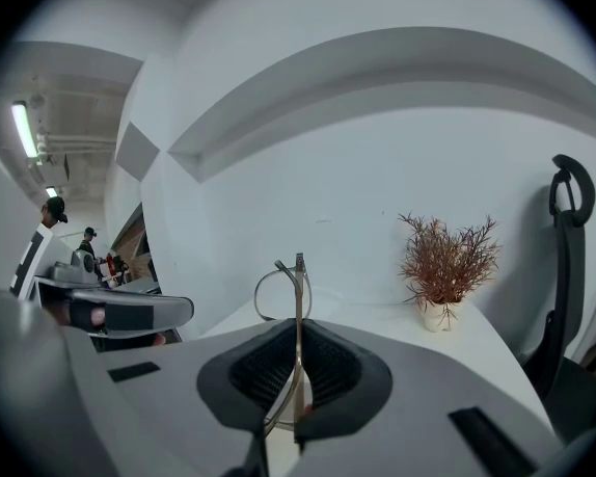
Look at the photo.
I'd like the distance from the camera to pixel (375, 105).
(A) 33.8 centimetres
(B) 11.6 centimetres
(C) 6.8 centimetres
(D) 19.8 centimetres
A
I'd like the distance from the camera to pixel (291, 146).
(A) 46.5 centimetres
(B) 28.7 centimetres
A
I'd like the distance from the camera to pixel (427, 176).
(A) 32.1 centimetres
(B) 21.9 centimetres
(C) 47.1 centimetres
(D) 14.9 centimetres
A
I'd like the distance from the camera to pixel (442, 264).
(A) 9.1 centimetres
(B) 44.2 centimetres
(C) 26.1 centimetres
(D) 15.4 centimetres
C
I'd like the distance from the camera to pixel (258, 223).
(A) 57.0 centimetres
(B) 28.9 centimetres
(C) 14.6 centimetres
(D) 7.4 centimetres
A
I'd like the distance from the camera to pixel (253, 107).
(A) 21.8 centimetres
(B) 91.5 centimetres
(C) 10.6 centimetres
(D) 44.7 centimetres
D
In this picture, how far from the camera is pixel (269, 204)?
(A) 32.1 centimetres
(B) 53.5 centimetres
B
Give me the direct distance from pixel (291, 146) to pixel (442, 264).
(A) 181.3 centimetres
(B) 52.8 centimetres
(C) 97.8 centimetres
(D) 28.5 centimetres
B
